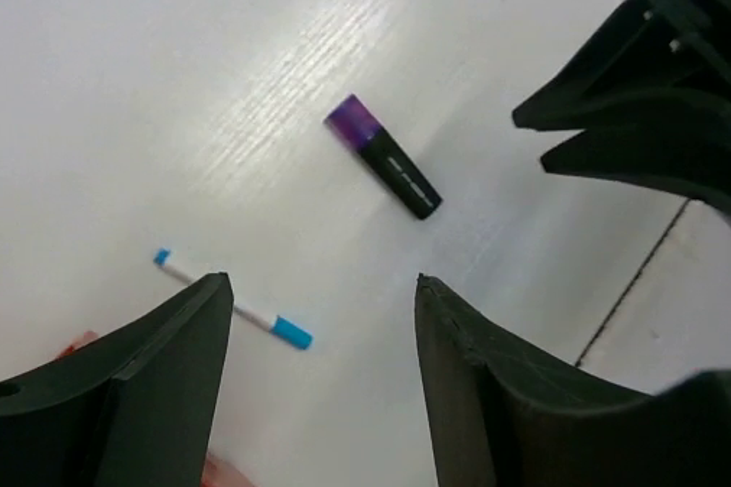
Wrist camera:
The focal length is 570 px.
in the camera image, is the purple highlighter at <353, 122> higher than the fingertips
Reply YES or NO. YES
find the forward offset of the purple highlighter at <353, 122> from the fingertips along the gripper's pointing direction Approximately 22.8 centimeters
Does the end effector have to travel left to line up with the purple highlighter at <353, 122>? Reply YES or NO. NO
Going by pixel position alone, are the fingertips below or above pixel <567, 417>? Above
